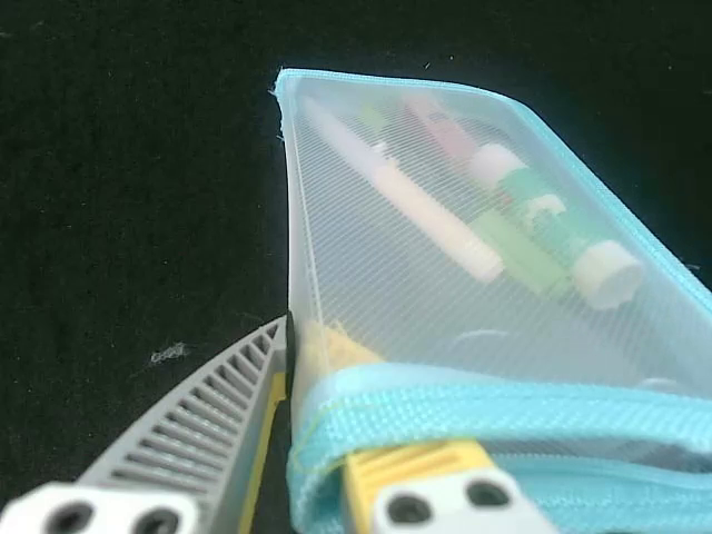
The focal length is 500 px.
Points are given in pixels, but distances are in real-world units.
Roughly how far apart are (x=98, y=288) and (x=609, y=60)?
0.963ft

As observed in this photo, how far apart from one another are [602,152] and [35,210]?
29.2cm

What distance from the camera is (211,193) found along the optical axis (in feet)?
0.83

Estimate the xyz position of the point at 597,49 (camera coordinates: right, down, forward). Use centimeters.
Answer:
(14.0, -11.6, 28.0)

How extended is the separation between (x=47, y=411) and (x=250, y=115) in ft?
0.57

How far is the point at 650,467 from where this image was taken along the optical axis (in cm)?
10.0

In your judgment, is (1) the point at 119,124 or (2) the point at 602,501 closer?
(2) the point at 602,501

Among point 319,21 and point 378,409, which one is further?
point 319,21

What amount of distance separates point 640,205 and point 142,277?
0.26 meters

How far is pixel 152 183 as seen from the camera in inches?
9.97

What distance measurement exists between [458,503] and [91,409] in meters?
0.22

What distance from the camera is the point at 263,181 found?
0.26 m

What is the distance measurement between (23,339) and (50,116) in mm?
111

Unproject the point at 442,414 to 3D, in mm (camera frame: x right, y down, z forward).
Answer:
(16, 25, 84)

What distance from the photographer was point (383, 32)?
0.900ft

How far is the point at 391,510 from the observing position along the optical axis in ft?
0.22

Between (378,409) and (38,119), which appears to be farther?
(38,119)

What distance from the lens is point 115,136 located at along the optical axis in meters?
0.26

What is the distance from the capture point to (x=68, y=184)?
25.1 centimetres

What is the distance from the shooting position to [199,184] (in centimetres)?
25.4

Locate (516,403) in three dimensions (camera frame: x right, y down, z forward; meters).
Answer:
(0.030, 0.025, 0.088)
